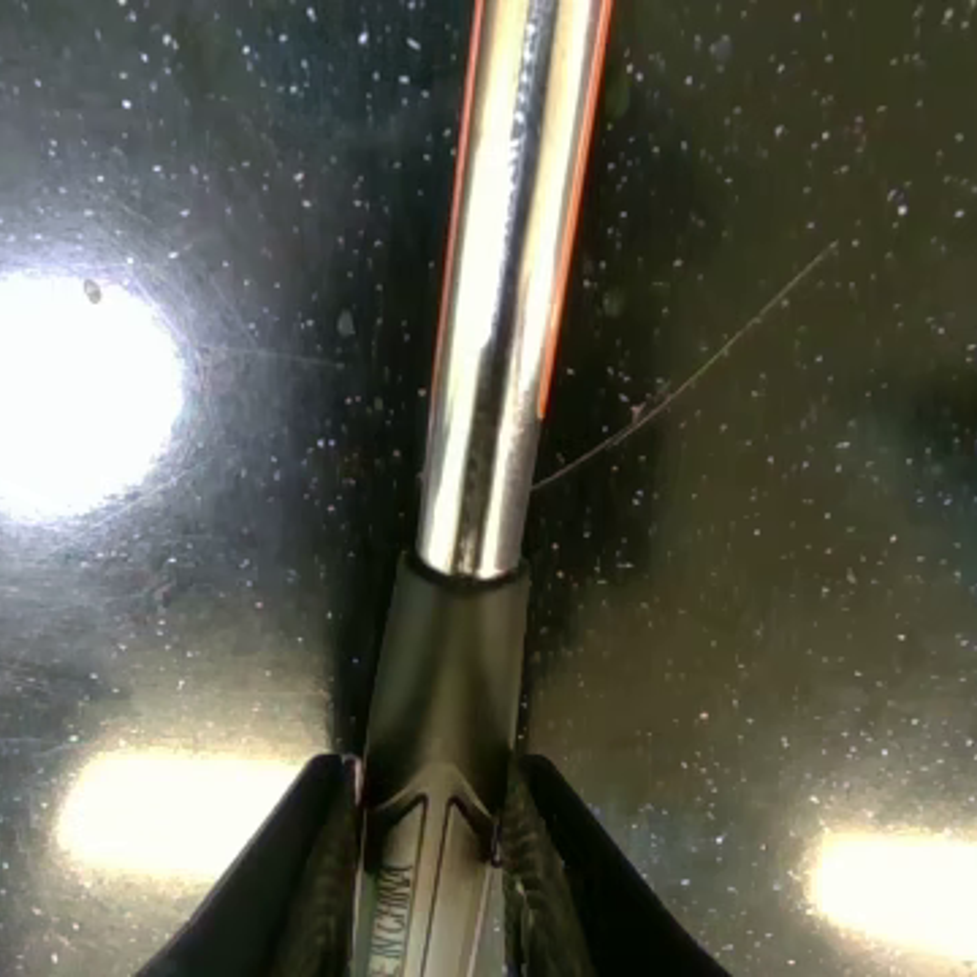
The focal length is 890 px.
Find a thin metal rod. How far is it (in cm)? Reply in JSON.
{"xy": [549, 104], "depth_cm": 7.2}
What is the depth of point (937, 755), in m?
0.104
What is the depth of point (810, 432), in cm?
8.9
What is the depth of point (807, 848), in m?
0.109
